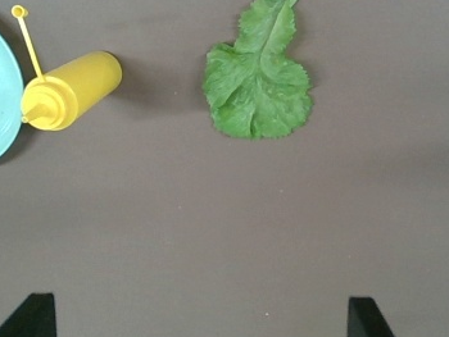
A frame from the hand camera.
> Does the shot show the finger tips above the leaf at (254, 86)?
no
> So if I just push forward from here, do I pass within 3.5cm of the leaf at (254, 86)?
no
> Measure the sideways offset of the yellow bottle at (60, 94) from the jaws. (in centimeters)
13.3cm to the left
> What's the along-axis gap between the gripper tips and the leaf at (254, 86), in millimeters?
approx. 376mm
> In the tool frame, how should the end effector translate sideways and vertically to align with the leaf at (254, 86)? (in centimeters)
3.1cm to the right, 6.1cm up
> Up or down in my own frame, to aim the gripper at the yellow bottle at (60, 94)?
up
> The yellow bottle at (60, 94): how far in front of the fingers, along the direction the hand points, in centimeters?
approx. 25.1cm
